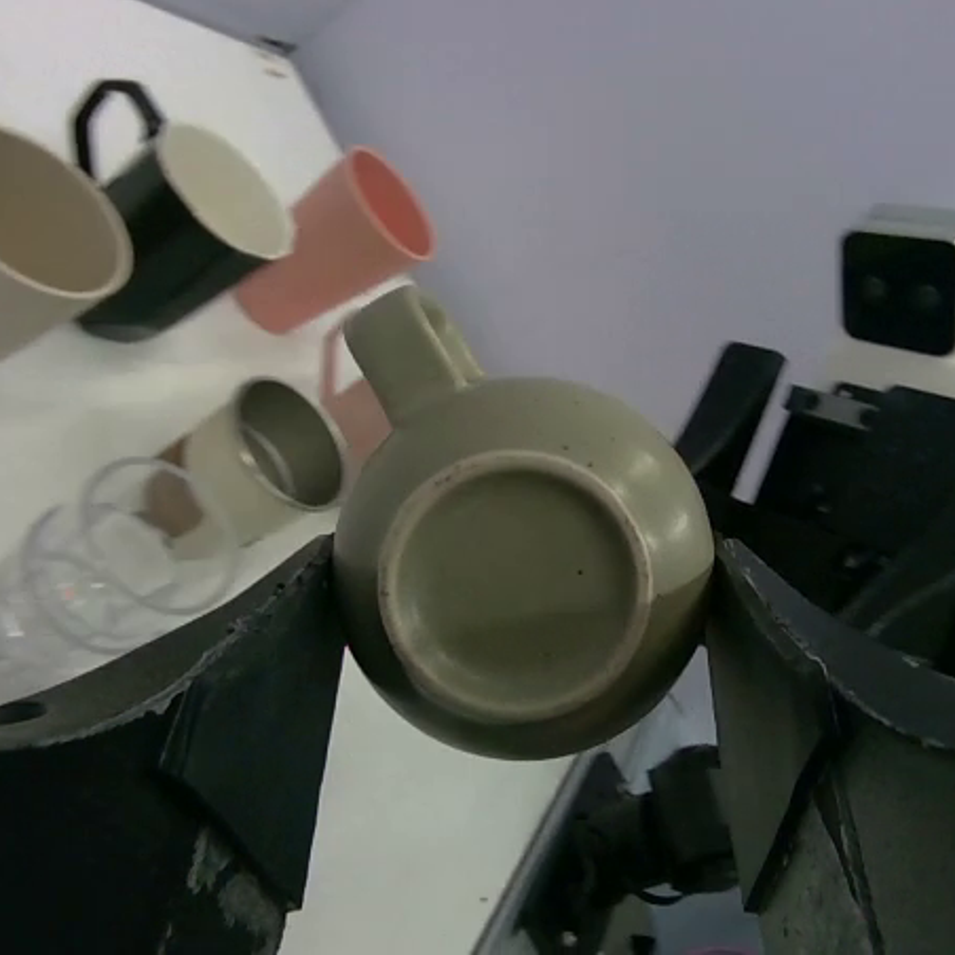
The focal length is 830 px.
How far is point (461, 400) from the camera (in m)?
0.13
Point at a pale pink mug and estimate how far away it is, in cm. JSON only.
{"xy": [366, 227], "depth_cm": 52.6}
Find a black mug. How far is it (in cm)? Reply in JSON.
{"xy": [206, 220], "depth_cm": 39.7}
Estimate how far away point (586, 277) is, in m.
0.85
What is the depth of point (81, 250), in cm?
35.2
